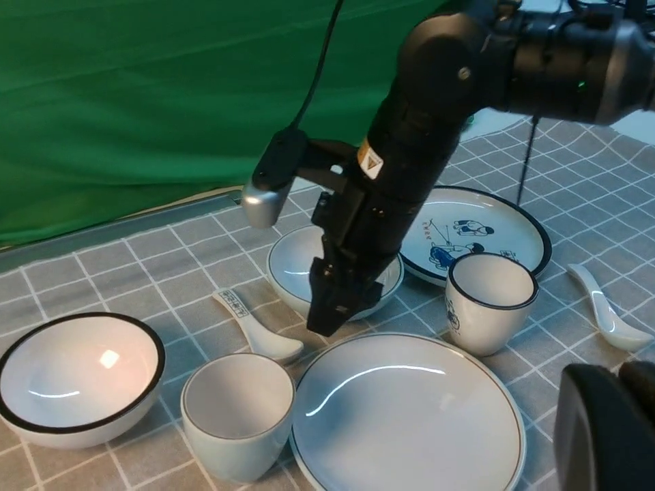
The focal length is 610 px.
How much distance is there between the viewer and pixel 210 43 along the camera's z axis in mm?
653

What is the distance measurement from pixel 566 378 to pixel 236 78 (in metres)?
0.63

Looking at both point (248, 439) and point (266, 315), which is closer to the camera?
point (248, 439)

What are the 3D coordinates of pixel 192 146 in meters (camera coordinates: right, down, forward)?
(-0.148, -0.110, 0.697)

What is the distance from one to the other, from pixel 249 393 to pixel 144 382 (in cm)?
8.0

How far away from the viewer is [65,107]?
0.60 metres

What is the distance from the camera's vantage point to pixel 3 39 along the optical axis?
1.801ft

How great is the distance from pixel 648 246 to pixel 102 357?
1.982 feet

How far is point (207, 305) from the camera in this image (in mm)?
584

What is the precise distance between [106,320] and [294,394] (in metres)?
0.17

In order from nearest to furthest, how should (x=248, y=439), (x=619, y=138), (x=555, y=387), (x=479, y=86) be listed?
1. (x=479, y=86)
2. (x=248, y=439)
3. (x=555, y=387)
4. (x=619, y=138)

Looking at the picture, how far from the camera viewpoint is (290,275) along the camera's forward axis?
0.59 m

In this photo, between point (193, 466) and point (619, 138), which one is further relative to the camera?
point (619, 138)

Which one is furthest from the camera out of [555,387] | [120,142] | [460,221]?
[460,221]

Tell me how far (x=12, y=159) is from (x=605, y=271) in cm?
61.4

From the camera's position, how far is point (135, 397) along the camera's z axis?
1.501 feet

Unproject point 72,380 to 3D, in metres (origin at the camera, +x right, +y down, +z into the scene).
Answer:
(-0.189, 0.101, 0.476)

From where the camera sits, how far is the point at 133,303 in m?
0.58

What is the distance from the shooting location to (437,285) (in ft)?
2.04

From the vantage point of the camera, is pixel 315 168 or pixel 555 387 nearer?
pixel 315 168

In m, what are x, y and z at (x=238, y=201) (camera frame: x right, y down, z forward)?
(-0.103, -0.051, 0.724)

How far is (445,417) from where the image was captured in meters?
0.49

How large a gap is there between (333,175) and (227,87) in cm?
30.6
